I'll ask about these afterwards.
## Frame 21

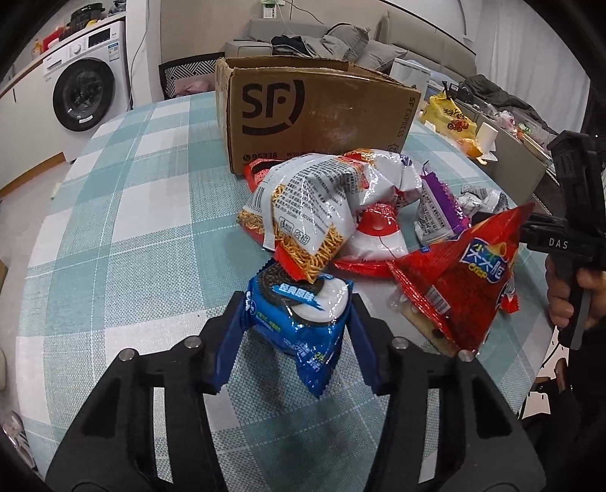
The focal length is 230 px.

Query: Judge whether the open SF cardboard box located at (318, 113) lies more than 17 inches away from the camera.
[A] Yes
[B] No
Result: B
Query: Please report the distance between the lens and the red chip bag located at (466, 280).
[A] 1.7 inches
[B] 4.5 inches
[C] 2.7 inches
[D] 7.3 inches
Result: B
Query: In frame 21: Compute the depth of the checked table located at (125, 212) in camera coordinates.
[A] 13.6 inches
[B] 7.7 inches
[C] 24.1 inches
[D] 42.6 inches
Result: B
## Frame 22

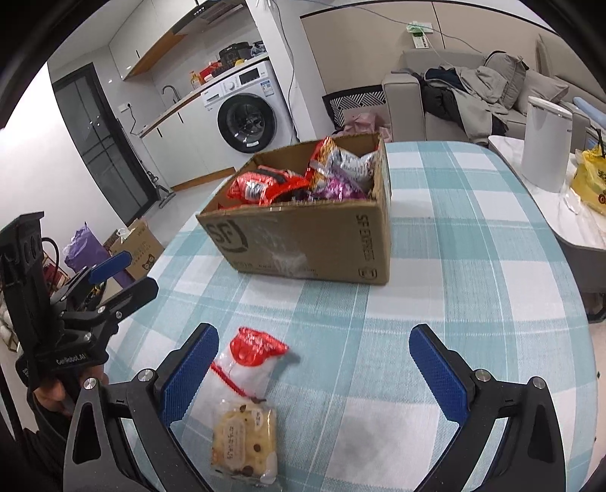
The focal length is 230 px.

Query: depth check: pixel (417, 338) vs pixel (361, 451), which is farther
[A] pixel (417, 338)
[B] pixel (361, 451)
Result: B
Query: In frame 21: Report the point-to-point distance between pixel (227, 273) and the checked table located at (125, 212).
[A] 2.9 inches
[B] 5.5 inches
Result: B
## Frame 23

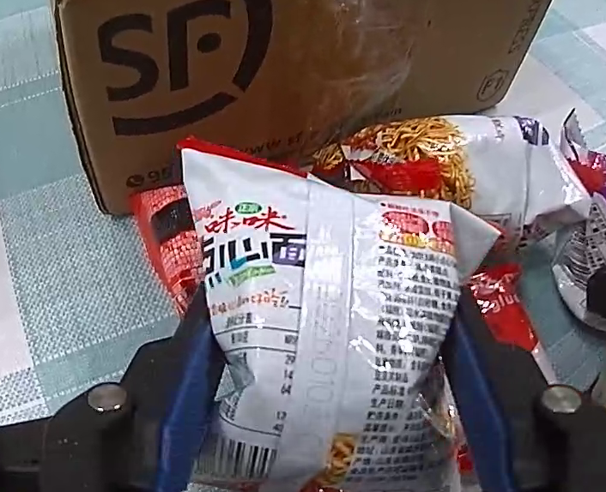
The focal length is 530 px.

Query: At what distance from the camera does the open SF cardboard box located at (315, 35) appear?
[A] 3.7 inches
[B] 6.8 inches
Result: B
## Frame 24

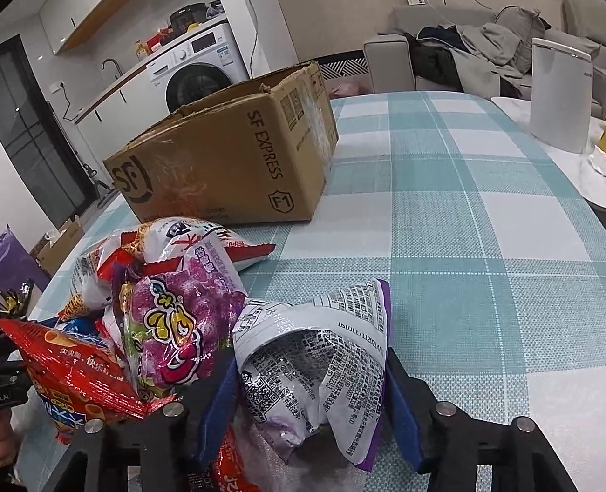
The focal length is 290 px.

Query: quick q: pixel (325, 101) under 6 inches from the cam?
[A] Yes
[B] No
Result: B
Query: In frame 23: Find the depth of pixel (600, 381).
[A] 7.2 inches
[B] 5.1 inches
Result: A
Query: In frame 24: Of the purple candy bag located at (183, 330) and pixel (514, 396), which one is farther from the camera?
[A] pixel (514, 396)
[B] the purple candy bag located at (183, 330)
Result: B
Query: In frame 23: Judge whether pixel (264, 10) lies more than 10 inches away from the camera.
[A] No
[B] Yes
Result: A
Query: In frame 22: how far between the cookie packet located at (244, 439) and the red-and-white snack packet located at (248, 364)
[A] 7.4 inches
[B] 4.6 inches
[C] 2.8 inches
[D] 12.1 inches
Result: C
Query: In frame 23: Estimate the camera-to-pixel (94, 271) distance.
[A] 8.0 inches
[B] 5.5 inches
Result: A
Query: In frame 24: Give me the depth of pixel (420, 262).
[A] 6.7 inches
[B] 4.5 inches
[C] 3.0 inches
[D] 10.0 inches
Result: A
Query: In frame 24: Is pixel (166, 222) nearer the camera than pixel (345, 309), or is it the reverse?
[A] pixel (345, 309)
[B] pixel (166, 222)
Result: A
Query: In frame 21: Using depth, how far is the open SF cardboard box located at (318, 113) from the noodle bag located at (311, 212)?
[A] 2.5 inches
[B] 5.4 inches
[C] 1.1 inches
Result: B
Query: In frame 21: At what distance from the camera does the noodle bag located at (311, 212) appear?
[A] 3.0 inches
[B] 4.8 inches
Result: B
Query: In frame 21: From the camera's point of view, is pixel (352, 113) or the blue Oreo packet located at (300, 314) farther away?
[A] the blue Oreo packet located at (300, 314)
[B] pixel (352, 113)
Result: B
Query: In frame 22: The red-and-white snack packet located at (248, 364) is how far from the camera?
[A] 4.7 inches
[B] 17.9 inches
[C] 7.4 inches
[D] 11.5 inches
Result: C
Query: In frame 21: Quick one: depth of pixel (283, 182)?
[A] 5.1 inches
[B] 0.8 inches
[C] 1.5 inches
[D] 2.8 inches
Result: A
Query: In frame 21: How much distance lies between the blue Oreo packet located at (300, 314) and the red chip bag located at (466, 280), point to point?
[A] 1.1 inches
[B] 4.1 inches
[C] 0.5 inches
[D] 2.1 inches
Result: B
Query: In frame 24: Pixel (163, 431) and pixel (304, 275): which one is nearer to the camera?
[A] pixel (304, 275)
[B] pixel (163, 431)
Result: B
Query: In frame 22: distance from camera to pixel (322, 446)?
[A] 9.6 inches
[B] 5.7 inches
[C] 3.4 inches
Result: B
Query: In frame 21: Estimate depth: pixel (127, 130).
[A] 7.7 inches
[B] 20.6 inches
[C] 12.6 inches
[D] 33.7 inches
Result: C
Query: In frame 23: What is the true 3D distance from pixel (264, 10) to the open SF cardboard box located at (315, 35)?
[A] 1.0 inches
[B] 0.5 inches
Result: A
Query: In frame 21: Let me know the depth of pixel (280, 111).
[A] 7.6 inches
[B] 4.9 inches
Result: A
